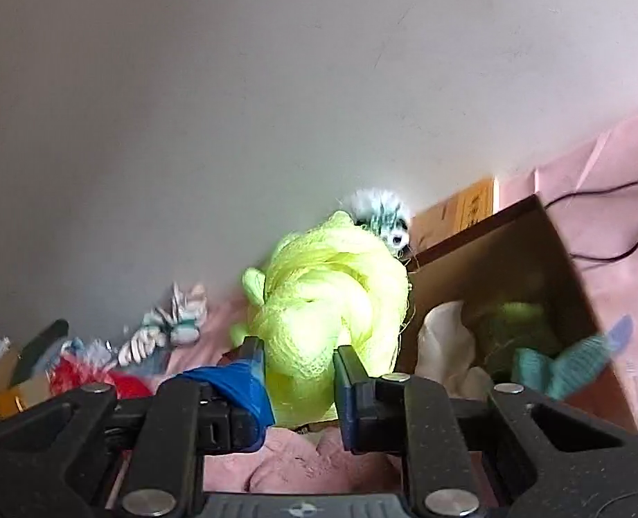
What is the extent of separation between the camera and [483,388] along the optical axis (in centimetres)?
33.2

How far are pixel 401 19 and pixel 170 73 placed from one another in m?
0.35

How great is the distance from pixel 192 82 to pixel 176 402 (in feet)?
2.32

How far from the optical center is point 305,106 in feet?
2.25

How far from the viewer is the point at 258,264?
86.9cm

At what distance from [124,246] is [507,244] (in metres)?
0.78

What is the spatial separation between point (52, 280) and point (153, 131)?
0.56 meters

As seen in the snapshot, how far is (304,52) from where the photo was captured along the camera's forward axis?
639mm

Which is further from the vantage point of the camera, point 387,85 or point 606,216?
point 387,85

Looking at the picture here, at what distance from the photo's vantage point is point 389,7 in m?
0.57

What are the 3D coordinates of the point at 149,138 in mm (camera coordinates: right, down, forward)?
(-275, -194, 793)

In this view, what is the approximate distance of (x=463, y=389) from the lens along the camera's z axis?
343 mm

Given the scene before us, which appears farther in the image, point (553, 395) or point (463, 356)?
point (463, 356)

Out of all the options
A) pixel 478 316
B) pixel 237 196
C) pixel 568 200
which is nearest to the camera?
pixel 478 316

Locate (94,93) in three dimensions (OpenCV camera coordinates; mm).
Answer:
(-377, -275, 776)

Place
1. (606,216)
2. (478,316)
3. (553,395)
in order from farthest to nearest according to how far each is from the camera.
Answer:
(606,216) > (478,316) > (553,395)

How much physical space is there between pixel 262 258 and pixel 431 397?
30.62 inches

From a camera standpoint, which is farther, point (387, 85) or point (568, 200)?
point (387, 85)

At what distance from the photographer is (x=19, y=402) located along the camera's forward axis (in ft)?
2.48

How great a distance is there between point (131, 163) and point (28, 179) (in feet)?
0.99

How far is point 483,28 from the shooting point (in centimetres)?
55.3

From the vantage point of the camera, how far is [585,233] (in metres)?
0.45

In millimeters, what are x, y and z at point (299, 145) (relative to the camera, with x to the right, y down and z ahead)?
(-27, -161, 720)
